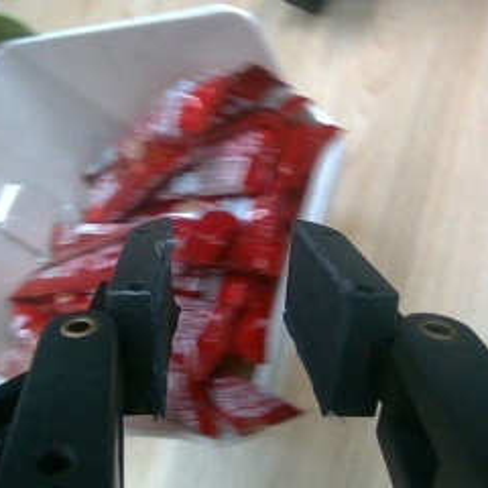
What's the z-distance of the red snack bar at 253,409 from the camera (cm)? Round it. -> roughly 14 cm
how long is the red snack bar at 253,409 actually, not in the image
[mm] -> roughly 23 mm
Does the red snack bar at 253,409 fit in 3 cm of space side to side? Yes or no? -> yes
